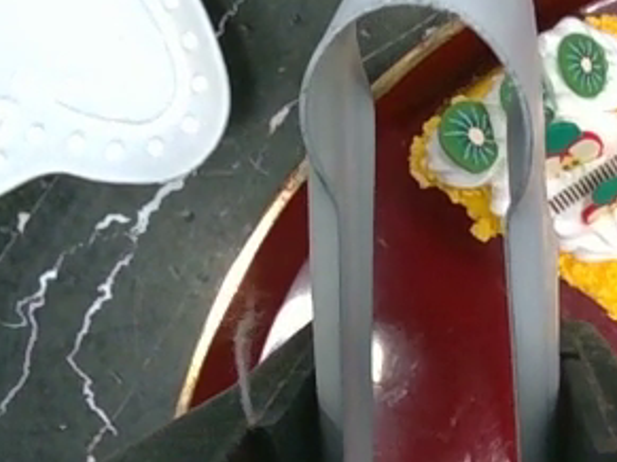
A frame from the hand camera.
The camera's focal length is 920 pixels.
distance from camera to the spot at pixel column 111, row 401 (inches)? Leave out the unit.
9.0
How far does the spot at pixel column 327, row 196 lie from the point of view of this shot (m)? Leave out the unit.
0.118
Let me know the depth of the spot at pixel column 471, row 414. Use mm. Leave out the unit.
212
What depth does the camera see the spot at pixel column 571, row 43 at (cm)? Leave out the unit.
15.7
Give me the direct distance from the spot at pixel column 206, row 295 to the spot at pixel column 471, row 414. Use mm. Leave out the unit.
67
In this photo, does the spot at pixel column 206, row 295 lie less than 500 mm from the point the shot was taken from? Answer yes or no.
yes
